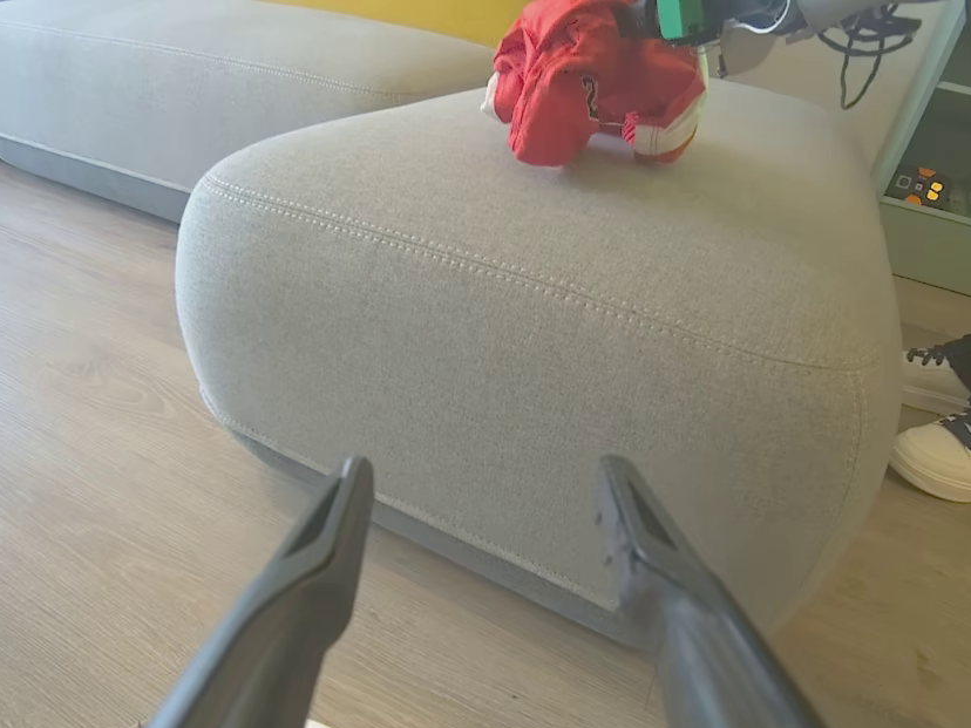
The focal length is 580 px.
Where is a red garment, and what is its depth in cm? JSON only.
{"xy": [584, 80], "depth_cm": 38.8}
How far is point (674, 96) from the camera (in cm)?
41.1
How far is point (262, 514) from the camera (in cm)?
60.6
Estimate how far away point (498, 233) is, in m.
0.380
